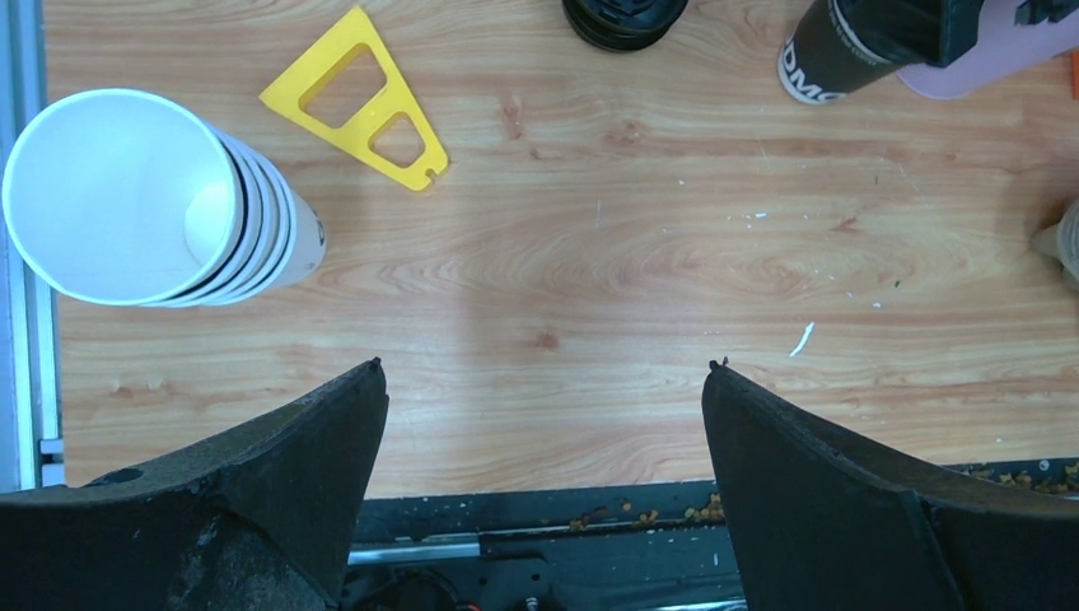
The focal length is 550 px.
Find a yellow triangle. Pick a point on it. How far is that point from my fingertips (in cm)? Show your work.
Where the fingertips would meet: at (544, 375), depth ≈ 14.9 cm
Yellow triangle: at (350, 38), depth ≈ 38.5 cm
Forward = object depth - fingertip depth = 38.5 - 14.9 = 23.6 cm
Right of the fingertips ≈ -13.9 cm
Down from the fingertips ≈ -20.9 cm
Total distance = √(forward² + right² + down²) = √(23.6² + (-13.9)² + (-20.9)²) = 34.5 cm
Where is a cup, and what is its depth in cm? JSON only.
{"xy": [121, 191], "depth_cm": 26.5}
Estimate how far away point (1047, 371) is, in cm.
47.3
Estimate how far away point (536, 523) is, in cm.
44.4
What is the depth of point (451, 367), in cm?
41.5
